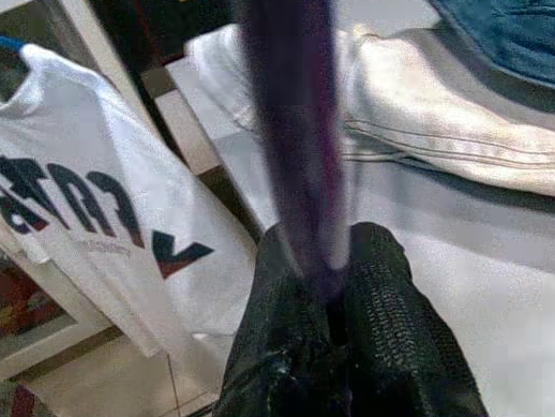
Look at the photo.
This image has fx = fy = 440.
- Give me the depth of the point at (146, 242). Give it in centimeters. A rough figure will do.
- 47cm.
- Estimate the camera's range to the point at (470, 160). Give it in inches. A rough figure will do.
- The depth is 8in.
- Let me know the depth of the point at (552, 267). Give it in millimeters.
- Estimated at 182mm.
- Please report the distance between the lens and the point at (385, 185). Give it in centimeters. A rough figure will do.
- Somewhere near 25cm.
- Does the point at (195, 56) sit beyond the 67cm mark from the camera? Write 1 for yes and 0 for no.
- 0
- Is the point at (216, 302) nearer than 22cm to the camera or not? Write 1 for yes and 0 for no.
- 0
